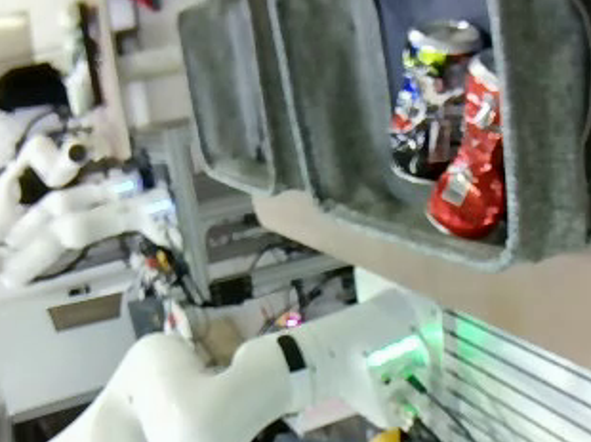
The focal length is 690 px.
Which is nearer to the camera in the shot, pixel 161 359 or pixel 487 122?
pixel 487 122

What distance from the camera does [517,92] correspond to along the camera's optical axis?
34.6 cm

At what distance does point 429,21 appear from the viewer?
47.6cm

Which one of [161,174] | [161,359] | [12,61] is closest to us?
[161,359]

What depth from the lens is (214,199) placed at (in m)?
2.29

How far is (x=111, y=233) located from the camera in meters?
2.27

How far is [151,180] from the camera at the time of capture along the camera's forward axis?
2.53 m

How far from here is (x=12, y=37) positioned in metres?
4.68

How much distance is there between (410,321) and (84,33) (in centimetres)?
177.5

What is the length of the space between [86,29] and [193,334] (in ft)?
3.73

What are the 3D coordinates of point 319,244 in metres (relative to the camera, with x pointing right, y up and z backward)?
(0.028, -0.028, -0.840)

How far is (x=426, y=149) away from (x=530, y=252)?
0.471ft

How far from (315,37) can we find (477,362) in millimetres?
458

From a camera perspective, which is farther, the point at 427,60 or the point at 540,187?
the point at 427,60

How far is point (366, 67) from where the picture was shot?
0.61 meters

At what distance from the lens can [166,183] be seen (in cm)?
237.0

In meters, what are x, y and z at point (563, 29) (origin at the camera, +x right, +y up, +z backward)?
(0.143, 0.108, -0.353)

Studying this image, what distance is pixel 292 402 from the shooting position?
2.896 feet

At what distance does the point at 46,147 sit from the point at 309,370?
1593mm

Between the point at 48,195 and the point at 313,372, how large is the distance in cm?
168.7

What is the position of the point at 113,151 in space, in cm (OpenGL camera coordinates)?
(-62.9, 25.0, -235.6)

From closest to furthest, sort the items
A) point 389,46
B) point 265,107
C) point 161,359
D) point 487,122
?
1. point 487,122
2. point 389,46
3. point 265,107
4. point 161,359

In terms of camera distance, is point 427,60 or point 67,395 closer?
point 427,60
